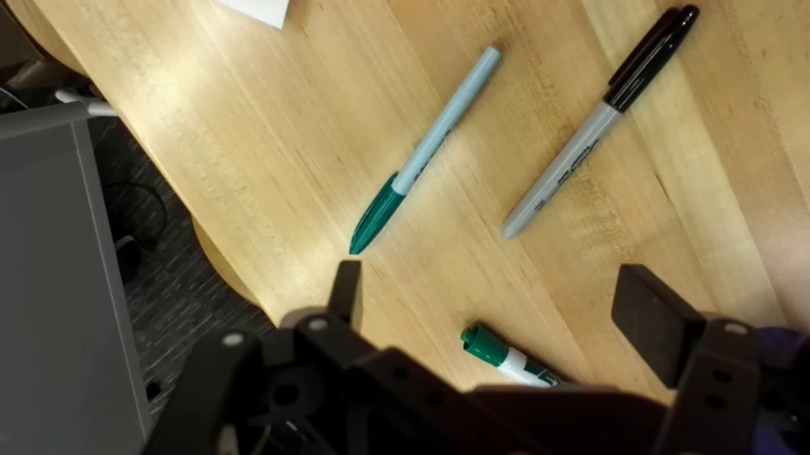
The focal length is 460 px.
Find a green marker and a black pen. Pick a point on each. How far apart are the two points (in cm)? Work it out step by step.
Green marker: pixel (395, 190), depth ≈ 25.9 cm
Black pen: pixel (654, 51), depth ≈ 20.5 cm
Difference in the image plane ≈ 12.9 cm
Depth difference = 25.9 − 20.5 = 5.4 cm
Distance = √(difference in the image plane² + depth difference²) = √(12.9² + 5.4²) = 14.0 cm
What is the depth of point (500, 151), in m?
0.249
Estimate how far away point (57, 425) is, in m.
1.126
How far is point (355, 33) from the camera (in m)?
0.238
